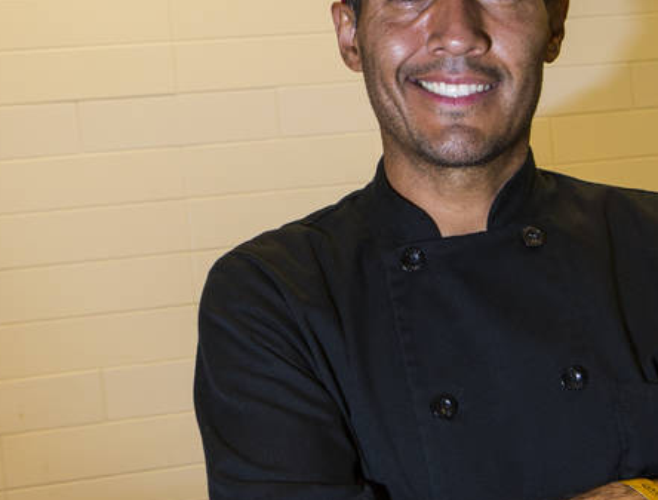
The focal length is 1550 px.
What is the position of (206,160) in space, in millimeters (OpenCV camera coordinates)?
(-248, -180, 3123)

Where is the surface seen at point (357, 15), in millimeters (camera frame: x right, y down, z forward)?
(33, -267, 1750)

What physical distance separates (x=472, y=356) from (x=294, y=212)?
1570 millimetres

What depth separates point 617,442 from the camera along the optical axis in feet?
5.27

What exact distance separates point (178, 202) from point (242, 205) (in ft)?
0.43

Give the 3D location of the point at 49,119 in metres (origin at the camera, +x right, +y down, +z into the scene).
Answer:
(-0.55, -0.26, 3.02)

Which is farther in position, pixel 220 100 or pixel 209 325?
pixel 220 100

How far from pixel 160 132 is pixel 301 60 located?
0.34m

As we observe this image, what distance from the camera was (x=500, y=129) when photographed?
1.65 metres

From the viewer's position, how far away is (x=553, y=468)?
1596mm

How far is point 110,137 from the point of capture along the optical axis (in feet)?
10.0

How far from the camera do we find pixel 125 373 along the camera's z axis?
3.09 metres

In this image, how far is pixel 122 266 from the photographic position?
3079mm

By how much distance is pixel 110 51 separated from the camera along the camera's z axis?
3052mm

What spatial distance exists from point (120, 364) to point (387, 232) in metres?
1.46

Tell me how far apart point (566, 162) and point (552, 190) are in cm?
164

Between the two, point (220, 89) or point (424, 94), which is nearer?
point (424, 94)

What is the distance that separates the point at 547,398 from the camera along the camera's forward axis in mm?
1617

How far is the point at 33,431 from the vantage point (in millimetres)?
3027

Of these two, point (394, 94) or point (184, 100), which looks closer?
point (394, 94)

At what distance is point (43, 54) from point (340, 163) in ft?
2.14
